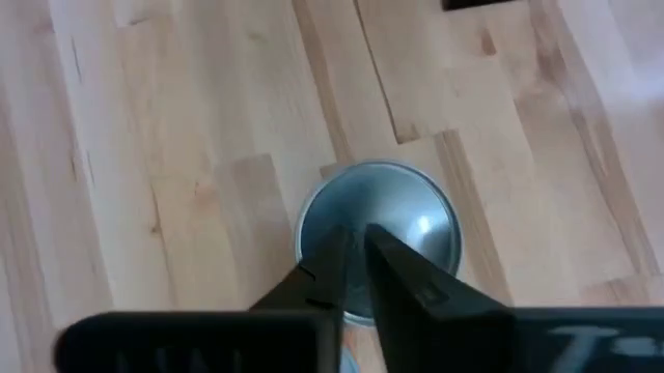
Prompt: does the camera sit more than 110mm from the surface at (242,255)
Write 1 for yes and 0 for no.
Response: 1

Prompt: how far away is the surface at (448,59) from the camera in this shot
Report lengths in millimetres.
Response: about 241mm

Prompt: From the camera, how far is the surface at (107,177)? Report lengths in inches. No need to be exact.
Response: about 10in

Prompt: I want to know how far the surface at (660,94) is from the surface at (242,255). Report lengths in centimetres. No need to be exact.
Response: about 31cm

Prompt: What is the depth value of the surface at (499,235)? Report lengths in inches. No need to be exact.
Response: about 9in

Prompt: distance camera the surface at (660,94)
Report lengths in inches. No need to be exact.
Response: about 9in

